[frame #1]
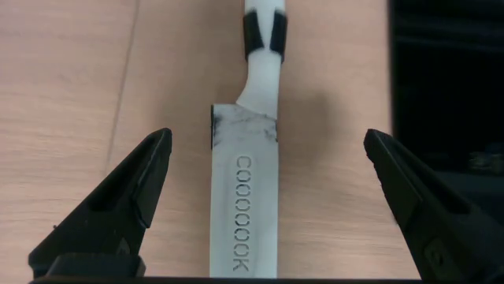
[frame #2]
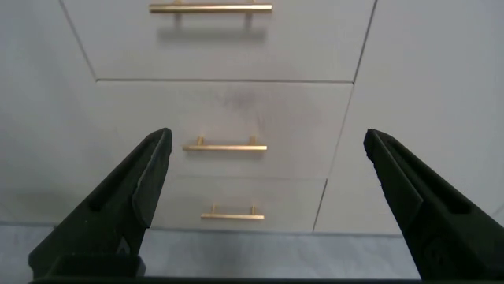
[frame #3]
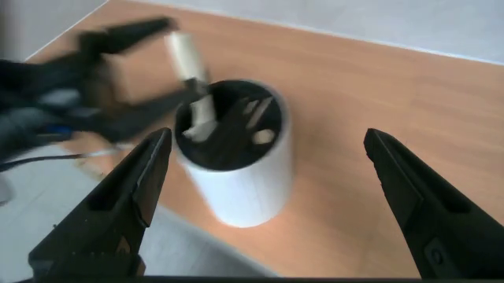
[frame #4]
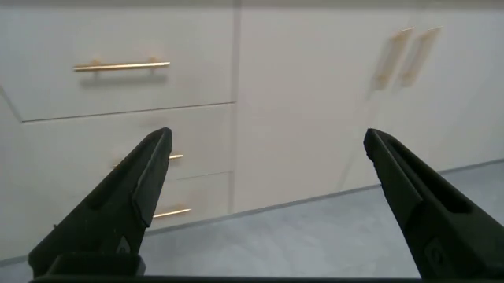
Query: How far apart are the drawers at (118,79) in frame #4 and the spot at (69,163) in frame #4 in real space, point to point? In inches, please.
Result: I get 9.3 inches.
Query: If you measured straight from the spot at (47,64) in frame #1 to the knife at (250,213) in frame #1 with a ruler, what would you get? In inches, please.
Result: Straight line: 7.7 inches.
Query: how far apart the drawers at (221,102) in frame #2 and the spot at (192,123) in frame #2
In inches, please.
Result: Best guess: 2.7 inches.
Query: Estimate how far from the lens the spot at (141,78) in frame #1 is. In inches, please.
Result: Its depth is about 8.0 inches.
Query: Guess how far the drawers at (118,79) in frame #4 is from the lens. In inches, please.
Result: Around 18.7 inches.
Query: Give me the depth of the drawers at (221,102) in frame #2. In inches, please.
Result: Estimated at 16.3 inches.
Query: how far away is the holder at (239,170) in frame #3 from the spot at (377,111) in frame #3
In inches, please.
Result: approx 15.9 inches
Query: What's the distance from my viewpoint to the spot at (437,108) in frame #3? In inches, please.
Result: Estimated at 21.4 inches.
